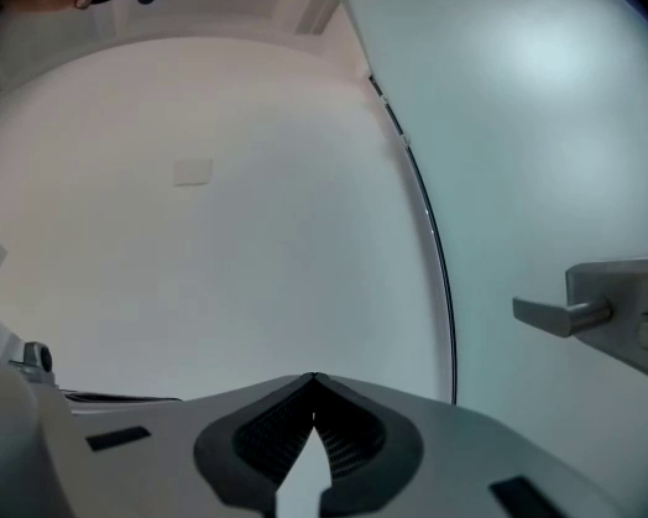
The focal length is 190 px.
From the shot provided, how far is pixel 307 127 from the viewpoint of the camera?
67.0cm

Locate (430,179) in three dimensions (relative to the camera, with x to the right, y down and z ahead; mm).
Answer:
(483, -367, 768)

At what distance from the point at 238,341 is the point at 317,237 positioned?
371 mm

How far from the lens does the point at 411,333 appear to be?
2.238 ft

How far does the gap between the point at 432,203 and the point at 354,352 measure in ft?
2.34

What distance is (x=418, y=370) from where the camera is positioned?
66.7 cm

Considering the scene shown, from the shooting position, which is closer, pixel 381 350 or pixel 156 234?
pixel 156 234

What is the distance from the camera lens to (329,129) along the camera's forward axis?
2.377 feet

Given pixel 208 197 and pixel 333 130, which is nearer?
pixel 208 197

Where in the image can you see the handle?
(564, 315)

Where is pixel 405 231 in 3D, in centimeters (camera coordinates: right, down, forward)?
(35.3, -12.3, 78.6)

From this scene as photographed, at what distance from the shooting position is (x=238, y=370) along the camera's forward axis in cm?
38.8

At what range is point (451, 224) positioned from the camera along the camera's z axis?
70.2 centimetres

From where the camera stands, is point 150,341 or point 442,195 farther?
point 442,195

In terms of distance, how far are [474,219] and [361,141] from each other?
1.920ft

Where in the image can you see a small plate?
(192, 171)

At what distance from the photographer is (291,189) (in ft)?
1.88

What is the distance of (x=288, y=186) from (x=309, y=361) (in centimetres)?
53.4

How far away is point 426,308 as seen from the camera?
0.75 metres
